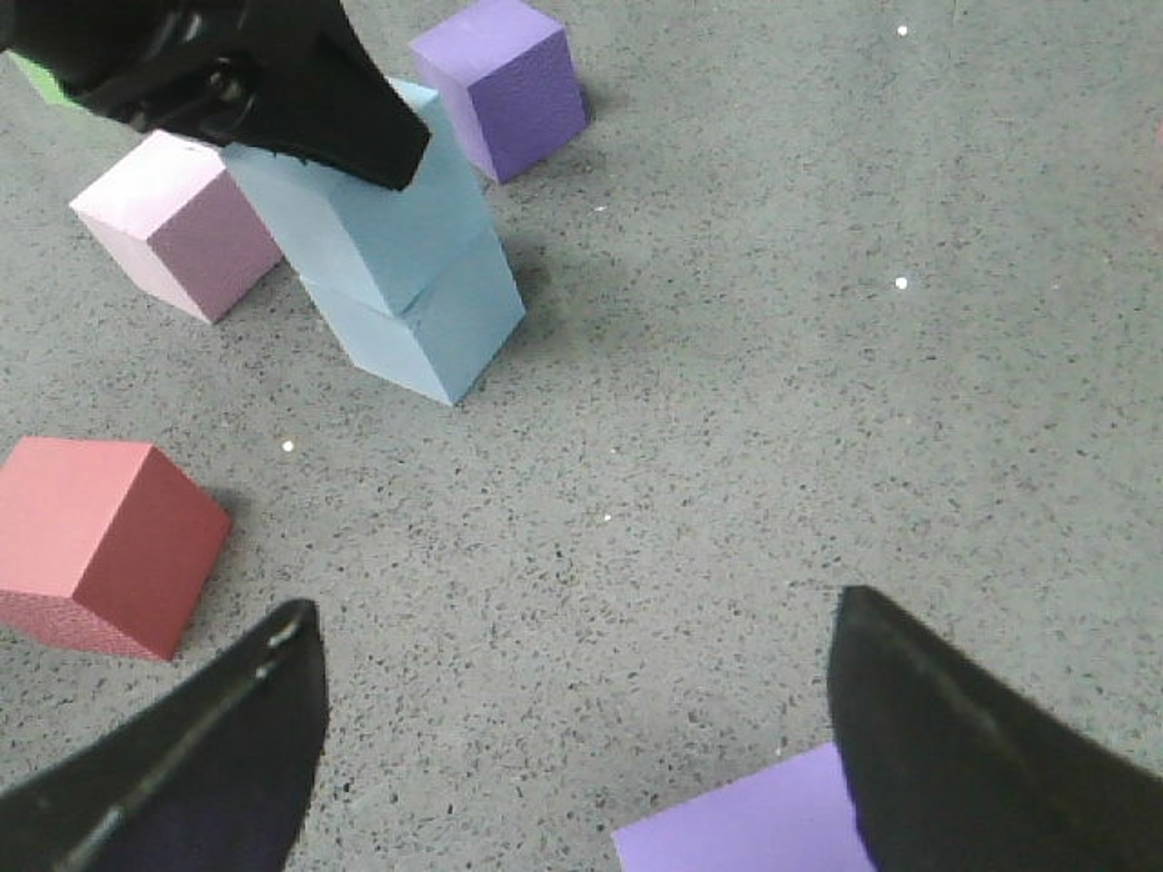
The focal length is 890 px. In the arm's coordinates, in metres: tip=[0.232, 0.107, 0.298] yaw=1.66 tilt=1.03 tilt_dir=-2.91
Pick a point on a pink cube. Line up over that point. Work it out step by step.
Pink cube: pixel (111, 536)
Where the gripper would land: (726, 864)
Error right in the picture ≈ -0.199 m
Error up in the picture ≈ 0.114 m
Picture right, in the arm's axes = (cos(yaw), sin(yaw)) = (cos(1.66), sin(1.66)) = (-0.089, 0.996)
Picture up, in the arm's axes = (-sin(yaw), cos(yaw)) = (-0.996, -0.089)
Move = error right * picture right + error up * picture up = -0.199 * (-0.089, 0.996) + 0.114 * (-0.996, -0.089) = (-0.096, -0.208) m
Target = tip + move = (0.232, 0.107) + (-0.096, -0.208) = (0.136, -0.101) m
Distance to move = sqrt((-0.096)^2 + (-0.208)^2) = 0.229 m
Lined up before moving (within 0.02 m)? 0.229 >= 0.02, so no
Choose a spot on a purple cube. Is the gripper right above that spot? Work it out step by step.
Purple cube: pixel (498, 64)
Where the gripper would land: (726, 864)
Error right in the picture ≈ -0.066 m
Error up in the picture ≈ 0.349 m
Picture right, in the arm's axes = (cos(yaw), sin(yaw)) = (cos(1.66), sin(1.66)) = (-0.089, 0.996)
Picture up, in the arm's axes = (-sin(yaw), cos(yaw)) = (-0.996, -0.089)
Move = error right * picture right + error up * picture up = -0.066 * (-0.089, 0.996) + 0.349 * (-0.996, -0.089) = (-0.342, -0.097) m
Target = tip + move = (0.232, 0.107) + (-0.342, -0.097) = (-0.110, 0.010) m
Distance to move = sqrt((-0.342)^2 + (-0.097)^2) = 0.355 m
Lined up (within 0.02 m)? 0.355 >= 0.02, so no
